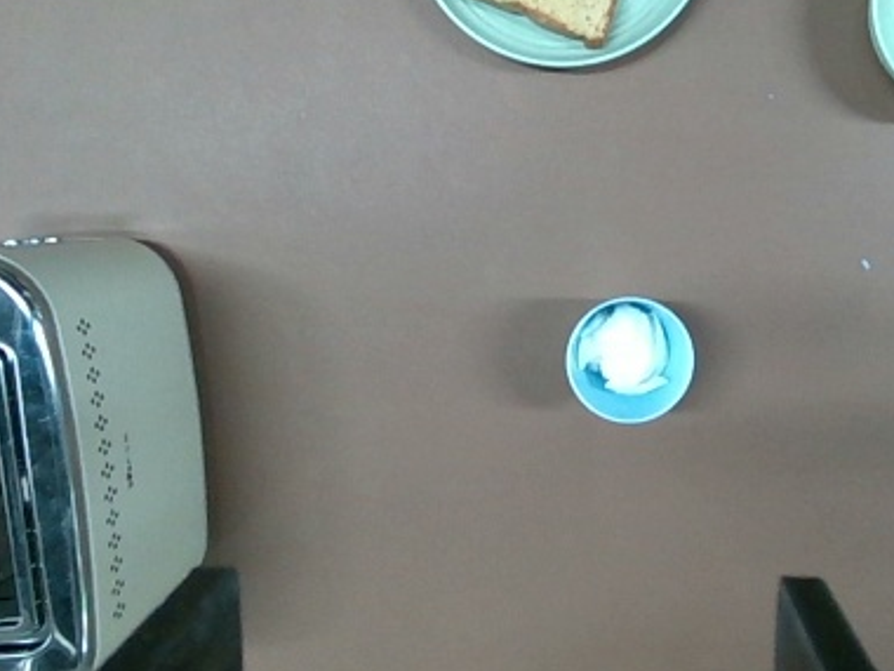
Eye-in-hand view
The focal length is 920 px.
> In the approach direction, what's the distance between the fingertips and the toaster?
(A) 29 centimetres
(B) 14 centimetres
A
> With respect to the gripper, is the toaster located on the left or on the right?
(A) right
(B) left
B
